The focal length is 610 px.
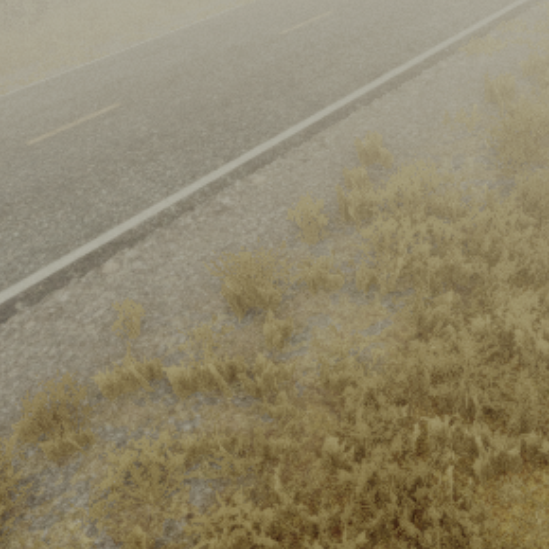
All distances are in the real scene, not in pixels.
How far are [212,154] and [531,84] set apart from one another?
5.17m

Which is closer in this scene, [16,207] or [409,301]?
[409,301]

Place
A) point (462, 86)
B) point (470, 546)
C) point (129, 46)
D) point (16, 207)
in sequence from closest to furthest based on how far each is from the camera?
point (470, 546) < point (16, 207) < point (462, 86) < point (129, 46)

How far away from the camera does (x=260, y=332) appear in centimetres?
586

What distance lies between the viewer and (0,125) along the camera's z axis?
36.6ft

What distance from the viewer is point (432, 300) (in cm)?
579

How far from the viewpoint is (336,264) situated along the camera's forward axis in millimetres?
6475

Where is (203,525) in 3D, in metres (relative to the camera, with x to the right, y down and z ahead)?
(-0.48, 1.77, 4.50)

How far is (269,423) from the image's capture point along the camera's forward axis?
505 cm

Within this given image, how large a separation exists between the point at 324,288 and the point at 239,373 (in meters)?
1.49

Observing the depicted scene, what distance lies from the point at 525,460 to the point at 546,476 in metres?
0.18

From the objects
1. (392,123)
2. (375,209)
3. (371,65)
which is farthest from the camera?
(371,65)

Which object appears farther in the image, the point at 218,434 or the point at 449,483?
the point at 218,434

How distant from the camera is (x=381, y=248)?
19.9 feet

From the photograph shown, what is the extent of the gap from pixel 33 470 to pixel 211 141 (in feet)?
17.9

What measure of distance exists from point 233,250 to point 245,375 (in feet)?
7.40

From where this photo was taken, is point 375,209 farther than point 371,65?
No

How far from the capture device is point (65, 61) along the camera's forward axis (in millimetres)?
14821

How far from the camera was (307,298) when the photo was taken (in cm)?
612

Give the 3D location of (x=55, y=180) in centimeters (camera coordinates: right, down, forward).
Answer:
(-308, -137, 885)

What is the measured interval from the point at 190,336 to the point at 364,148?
11.7 feet

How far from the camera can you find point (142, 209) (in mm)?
7889

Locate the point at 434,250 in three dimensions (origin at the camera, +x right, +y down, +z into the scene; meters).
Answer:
(1.74, -0.27, 6.37)
